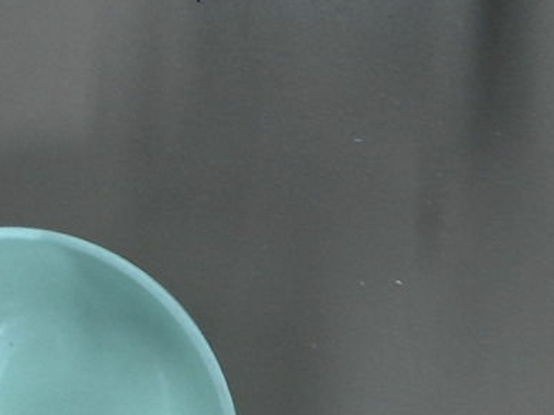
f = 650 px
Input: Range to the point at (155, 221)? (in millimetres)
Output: 242 millimetres.
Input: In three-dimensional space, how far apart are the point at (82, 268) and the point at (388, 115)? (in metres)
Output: 0.120 metres.
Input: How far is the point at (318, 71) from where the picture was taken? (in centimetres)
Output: 23.9 centimetres.
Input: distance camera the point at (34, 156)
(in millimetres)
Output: 242 millimetres.
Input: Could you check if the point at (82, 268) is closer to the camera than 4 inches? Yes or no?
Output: No.
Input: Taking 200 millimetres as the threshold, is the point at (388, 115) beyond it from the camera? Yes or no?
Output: Yes.
